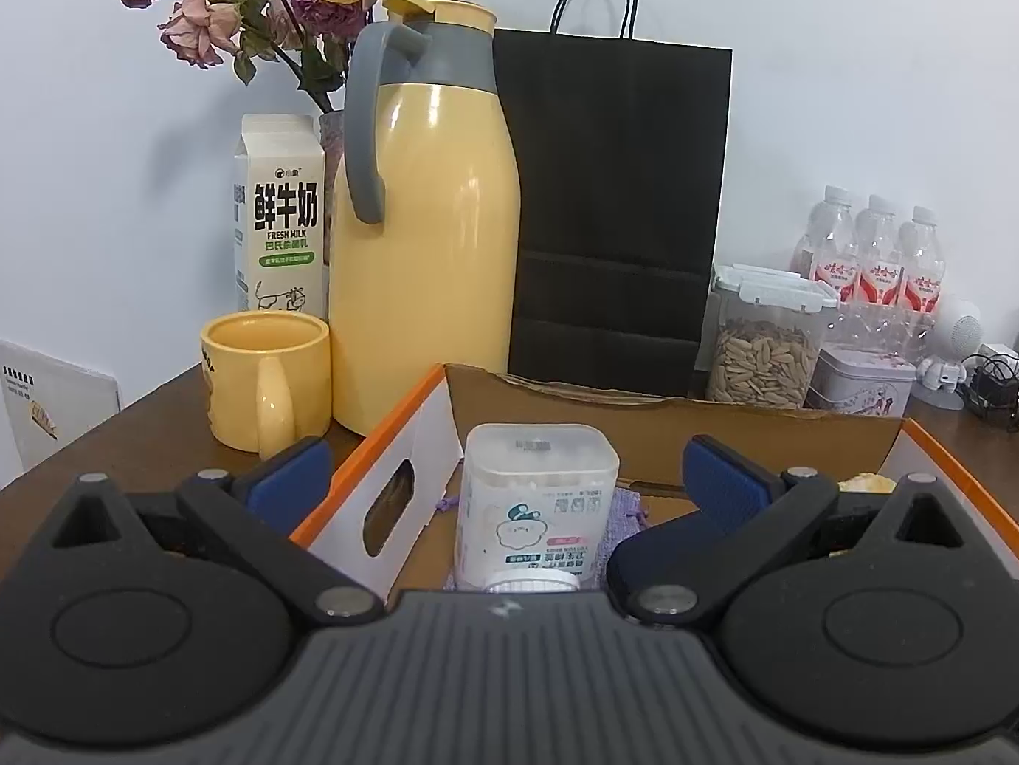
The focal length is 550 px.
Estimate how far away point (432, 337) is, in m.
0.37
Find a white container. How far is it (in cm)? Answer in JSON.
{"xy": [539, 486], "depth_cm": 21.3}
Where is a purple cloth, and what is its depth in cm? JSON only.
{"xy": [629, 519], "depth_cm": 30.0}
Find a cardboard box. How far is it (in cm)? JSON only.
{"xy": [423, 432], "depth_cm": 30.4}
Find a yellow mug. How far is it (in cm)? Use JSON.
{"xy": [268, 362], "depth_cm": 32.0}
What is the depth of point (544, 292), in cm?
49.7
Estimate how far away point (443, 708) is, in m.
0.04
